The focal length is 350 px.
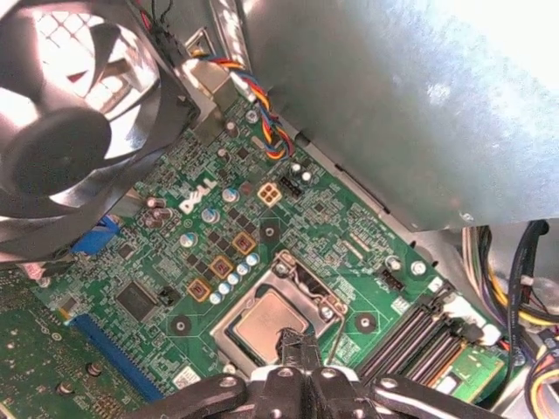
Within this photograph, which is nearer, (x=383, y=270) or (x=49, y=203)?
(x=49, y=203)

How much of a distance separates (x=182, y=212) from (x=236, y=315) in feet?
0.229

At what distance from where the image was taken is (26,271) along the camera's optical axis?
0.612 feet

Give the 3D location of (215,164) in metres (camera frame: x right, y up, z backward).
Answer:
(-0.040, 0.030, -0.213)

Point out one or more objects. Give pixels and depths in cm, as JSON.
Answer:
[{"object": "cpu", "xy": [262, 322], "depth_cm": 19.7}, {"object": "green motherboard", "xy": [349, 228], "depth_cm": 20.6}, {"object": "black case fan", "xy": [62, 139], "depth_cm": 10.6}]

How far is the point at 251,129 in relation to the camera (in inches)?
8.43

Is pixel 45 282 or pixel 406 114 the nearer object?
pixel 406 114

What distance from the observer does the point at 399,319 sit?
19.9 centimetres

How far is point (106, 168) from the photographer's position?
157 mm

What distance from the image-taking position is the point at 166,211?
0.206 meters

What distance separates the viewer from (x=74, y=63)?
4.94 inches

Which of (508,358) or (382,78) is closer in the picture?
(382,78)

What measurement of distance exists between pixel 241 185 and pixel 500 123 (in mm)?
145

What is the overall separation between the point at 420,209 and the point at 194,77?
0.455 feet

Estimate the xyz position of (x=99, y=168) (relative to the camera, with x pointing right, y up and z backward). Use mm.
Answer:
(-83, 21, -158)

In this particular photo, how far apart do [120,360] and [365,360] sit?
5.49 inches

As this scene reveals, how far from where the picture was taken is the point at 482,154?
0.097 meters

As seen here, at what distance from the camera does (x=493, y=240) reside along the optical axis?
8.31 inches
